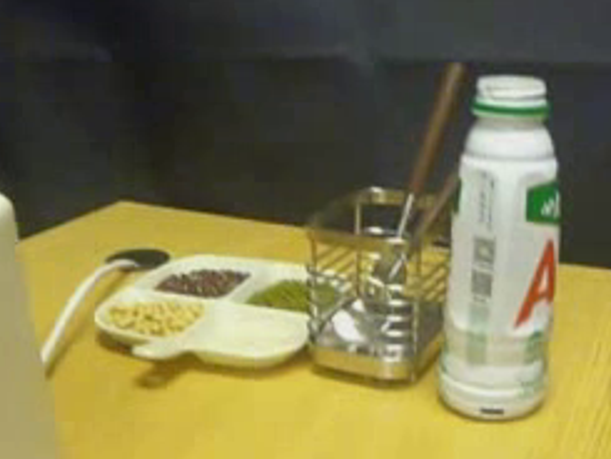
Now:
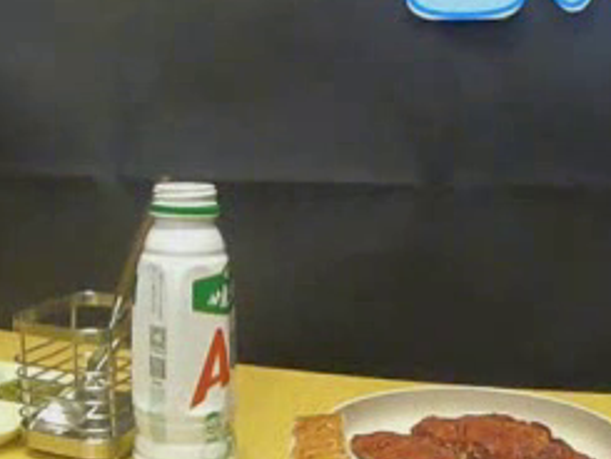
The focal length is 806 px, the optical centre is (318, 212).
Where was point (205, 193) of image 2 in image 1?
[529, 91]
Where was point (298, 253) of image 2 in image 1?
[574, 137]
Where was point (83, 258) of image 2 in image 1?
[340, 140]
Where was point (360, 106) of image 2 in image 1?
out of view
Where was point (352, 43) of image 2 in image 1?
out of view
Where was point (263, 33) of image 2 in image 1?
out of view
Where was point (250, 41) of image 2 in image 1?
out of view
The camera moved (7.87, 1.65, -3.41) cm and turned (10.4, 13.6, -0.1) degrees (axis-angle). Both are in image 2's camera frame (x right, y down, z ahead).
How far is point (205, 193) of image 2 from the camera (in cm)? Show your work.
Match in image 1: (529, 91)
Lens distortion: too large to triangulate
Depth ~ 45.0 cm
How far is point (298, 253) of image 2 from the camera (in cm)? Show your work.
Match in image 1: (574, 137)
Lens distortion: too large to triangulate
Depth ~ 75.2 cm
